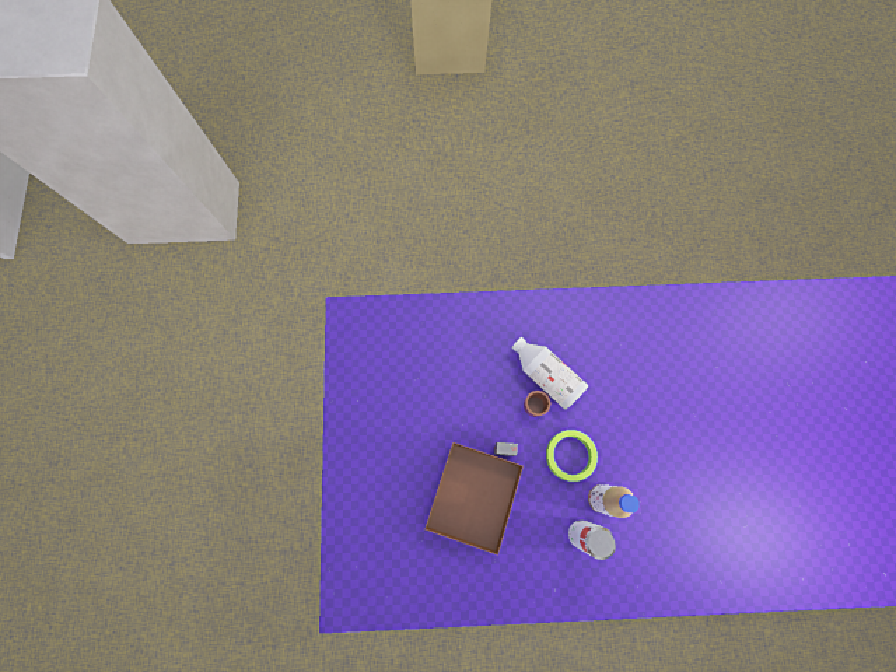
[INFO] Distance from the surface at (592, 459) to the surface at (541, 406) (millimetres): 144 mm
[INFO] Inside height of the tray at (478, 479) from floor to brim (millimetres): 41 mm
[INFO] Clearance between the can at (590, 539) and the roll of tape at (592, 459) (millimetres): 75 mm
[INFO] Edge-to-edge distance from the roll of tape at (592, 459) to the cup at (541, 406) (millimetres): 48 mm
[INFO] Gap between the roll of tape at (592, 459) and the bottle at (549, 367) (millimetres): 42 mm
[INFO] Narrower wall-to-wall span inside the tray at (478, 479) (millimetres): 141 mm
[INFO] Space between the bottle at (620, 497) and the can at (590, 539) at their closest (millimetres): 26 mm
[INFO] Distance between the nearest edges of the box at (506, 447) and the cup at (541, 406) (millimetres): 67 mm
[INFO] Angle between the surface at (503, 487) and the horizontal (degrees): 1 degree
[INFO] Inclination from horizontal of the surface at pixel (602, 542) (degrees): 0 degrees
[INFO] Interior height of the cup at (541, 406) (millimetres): 40 mm
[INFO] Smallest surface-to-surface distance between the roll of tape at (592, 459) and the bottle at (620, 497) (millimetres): 26 mm
